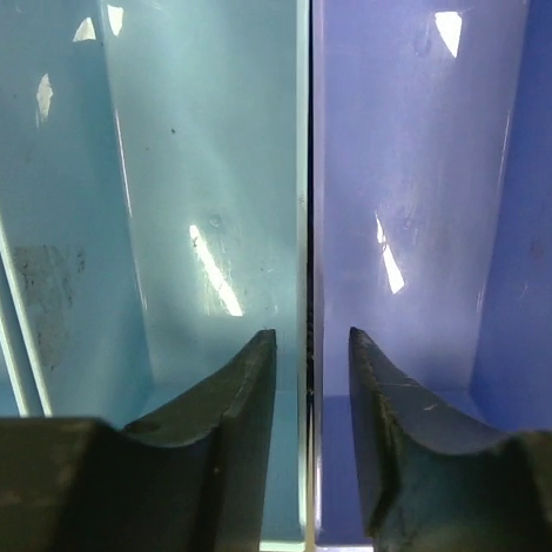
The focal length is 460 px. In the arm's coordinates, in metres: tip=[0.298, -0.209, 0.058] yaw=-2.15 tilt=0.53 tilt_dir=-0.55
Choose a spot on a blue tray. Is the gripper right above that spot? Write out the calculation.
Blue tray: pixel (487, 129)
Going straight down, the gripper lands at: (310, 341)
Offset right in the picture ≈ 0.062 m
Offset up in the picture ≈ 0.064 m
Picture right, in the arm's axes = (cos(yaw), sin(yaw)) = (cos(-2.15), sin(-2.15)) = (-0.547, -0.837)
Picture up, in the arm's axes = (-sin(yaw), cos(yaw)) = (0.837, -0.547)
Move = offset right · picture right + offset up · picture up = 0.062 · (-0.547, -0.837) + 0.064 · (0.837, -0.547) = (0.020, -0.087) m
Target = tip + move = (0.298, -0.209) + (0.020, -0.087) = (0.318, -0.296) m
Distance to move = √(0.020² + (-0.087)²) = 0.089 m
Lined up (within 0.02 m)? 0.089 ≥ 0.02, so no
